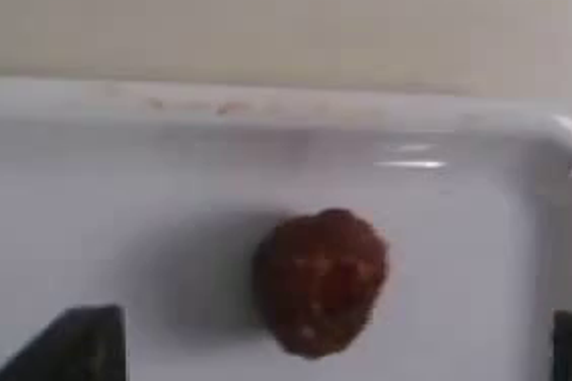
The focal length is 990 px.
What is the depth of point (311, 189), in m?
0.19
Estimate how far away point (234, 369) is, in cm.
18.8
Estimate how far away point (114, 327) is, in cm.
11.1
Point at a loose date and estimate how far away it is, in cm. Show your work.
Location: (323, 280)
Endpoints: (320, 211), (320, 357)
Apparent size = 357 - 211 = 146 px
True size ≈ 2.6 cm
Distance = focal length × true size / apparent size = 990 × 2.6 / 146 = 17.6 cm
